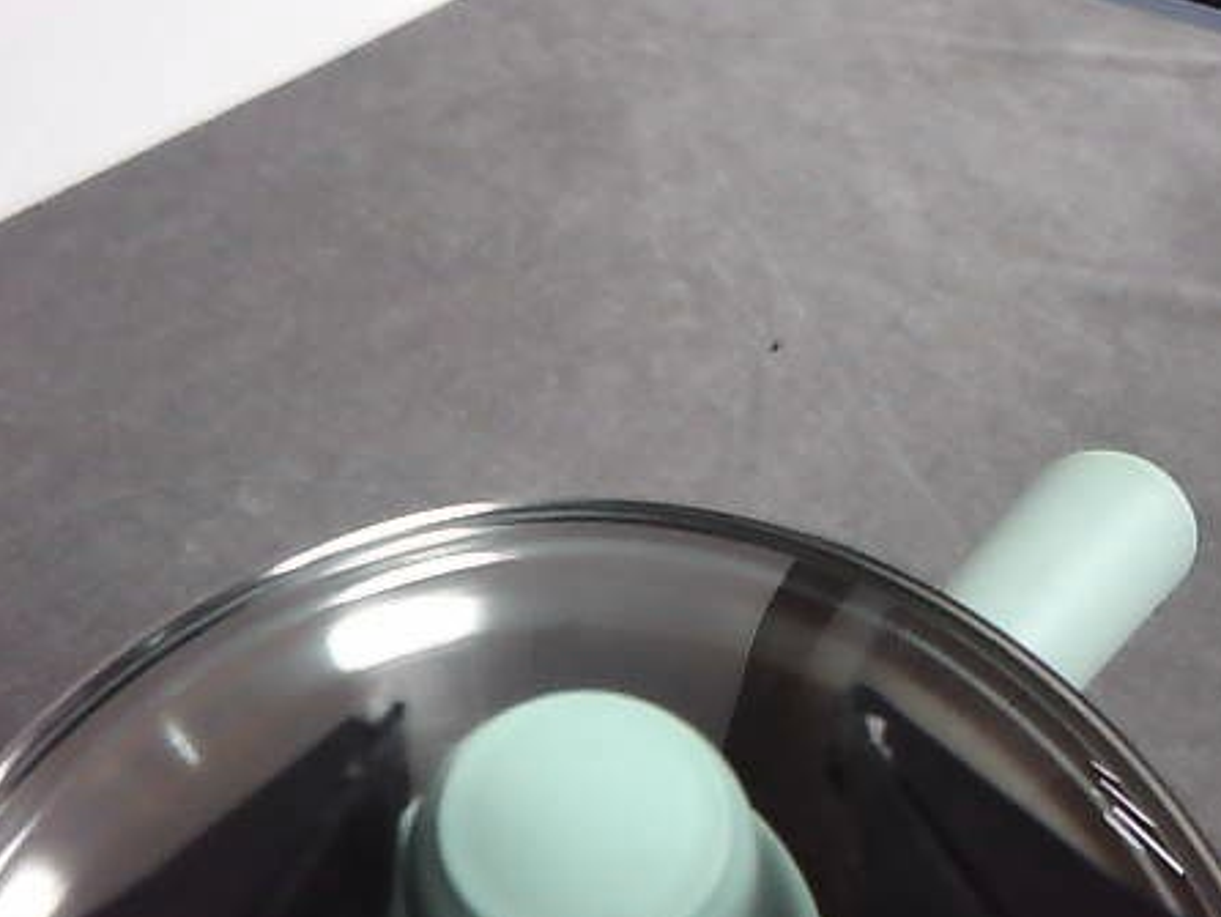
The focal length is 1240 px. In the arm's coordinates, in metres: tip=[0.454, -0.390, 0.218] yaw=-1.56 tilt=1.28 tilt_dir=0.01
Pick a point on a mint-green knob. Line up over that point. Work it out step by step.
Mint-green knob: pixel (581, 828)
Where the gripper would land: (632, 732)
Gap right in the picture ≈ -0.004 m
Gap up in the picture ≈ -0.014 m
Picture right, in the arm's axes = (cos(yaw), sin(yaw)) = (cos(-1.56), sin(-1.56)) = (0.011, -1.000)
Picture up, in the arm's axes = (-sin(yaw), cos(yaw)) = (1.000, 0.011)
Move = gap right · picture right + gap up · picture up = -0.004 · (0.011, -1.000) + (-0.014) · (1.000, 0.011) = (-0.014, 0.004) m
Target = tip + move = (0.454, -0.390) + (-0.014, 0.004) = (0.440, -0.386) m
Length of the move = √((-0.014)² + 0.004²) = 0.015 m
Lined up before the move (within 0.02 m)? 0.015 < 0.02, so yes
